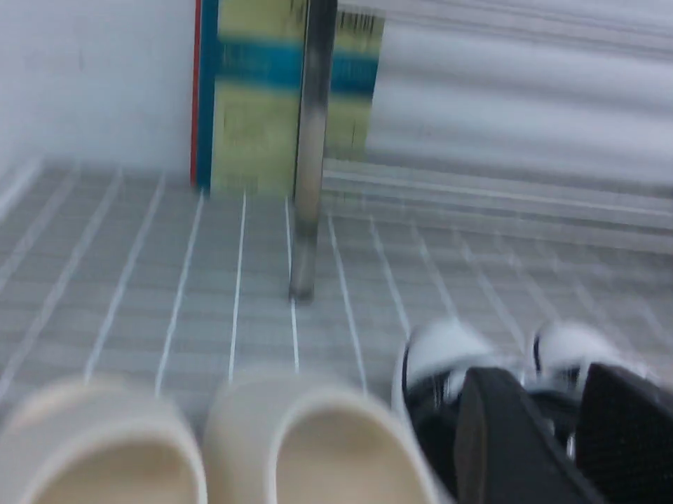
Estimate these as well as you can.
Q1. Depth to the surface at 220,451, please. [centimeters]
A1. around 29.8 centimeters

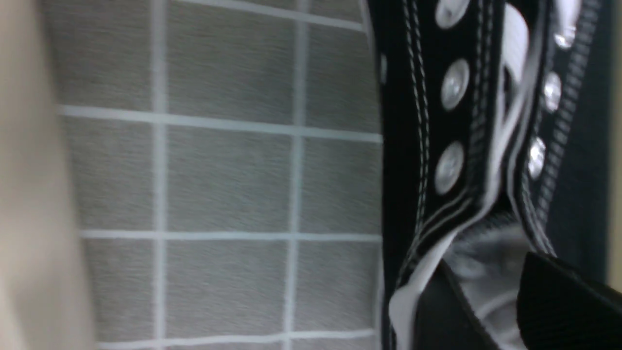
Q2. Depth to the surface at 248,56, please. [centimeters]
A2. around 15.3 centimeters

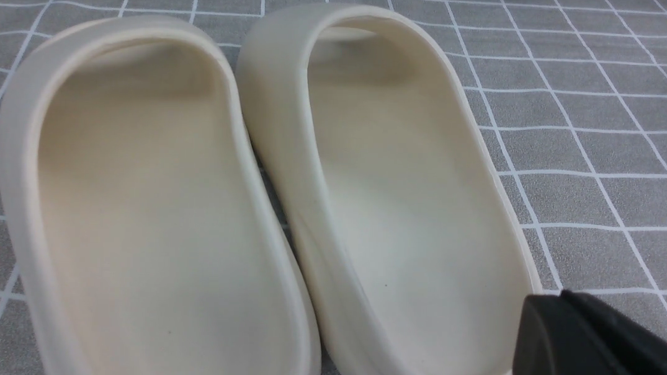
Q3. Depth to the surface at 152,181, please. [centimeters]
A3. around 23.7 centimeters

